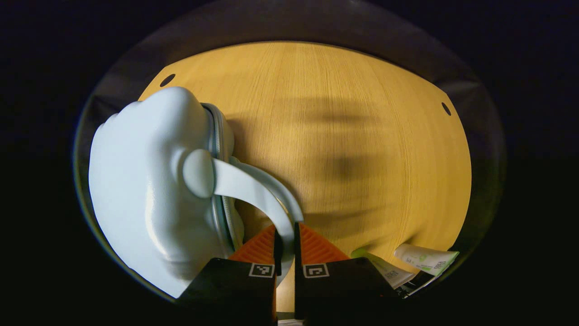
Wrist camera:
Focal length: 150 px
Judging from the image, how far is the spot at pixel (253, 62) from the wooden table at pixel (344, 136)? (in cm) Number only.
24.4
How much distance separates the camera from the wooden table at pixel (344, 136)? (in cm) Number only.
18.2
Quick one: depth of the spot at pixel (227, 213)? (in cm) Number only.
10.9
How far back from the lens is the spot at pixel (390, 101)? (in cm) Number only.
19.7
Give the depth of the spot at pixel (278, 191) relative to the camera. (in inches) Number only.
6.0
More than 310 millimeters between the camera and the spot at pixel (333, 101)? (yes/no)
no
